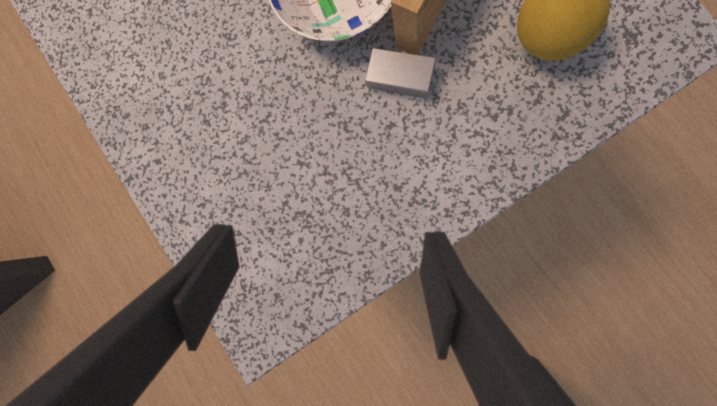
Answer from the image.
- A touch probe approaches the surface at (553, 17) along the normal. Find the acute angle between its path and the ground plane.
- 53 degrees
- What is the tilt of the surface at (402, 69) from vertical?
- 90 degrees
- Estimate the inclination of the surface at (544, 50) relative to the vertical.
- 8 degrees
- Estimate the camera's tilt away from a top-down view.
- 10 degrees
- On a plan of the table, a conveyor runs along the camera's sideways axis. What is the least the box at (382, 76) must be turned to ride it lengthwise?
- 13 degrees
